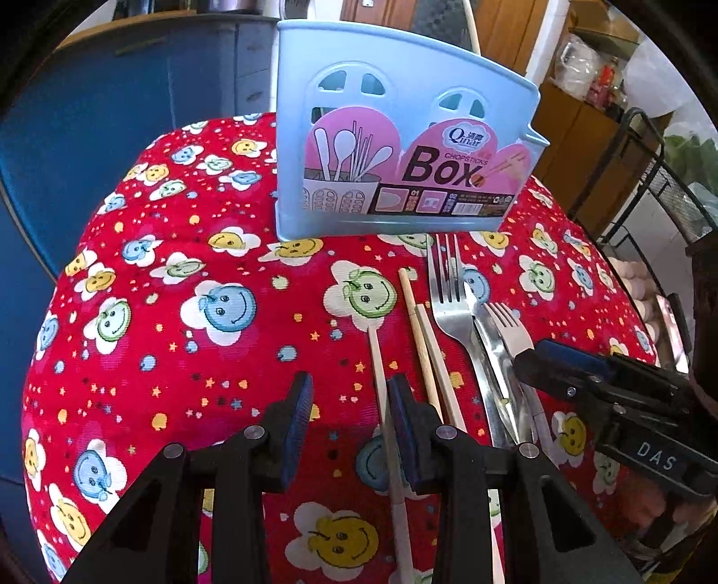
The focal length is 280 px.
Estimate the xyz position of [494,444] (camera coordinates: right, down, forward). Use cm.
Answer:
(7.2, 6.9, 11.5)

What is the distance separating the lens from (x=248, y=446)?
0.226 feet

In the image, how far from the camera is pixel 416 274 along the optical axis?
160mm

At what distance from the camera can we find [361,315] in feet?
0.47

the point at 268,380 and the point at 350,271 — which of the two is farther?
the point at 350,271

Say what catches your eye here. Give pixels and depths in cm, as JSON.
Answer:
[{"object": "chopstick", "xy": [379, 382], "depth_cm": 12.7}]

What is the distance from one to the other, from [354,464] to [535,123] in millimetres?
1355

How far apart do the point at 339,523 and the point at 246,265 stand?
0.462ft

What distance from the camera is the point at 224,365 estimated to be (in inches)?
4.74

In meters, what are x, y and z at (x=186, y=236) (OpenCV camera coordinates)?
(-0.122, -0.052, 0.173)

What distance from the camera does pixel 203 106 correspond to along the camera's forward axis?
1.869 feet

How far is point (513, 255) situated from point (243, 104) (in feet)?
3.67

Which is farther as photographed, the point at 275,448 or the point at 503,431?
the point at 503,431

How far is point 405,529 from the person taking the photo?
3.42 inches

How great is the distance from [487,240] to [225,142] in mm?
290

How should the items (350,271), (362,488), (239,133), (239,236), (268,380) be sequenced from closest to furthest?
(362,488), (268,380), (350,271), (239,236), (239,133)

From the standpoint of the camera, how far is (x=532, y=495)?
0.155 ft

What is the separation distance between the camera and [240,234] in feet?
0.59
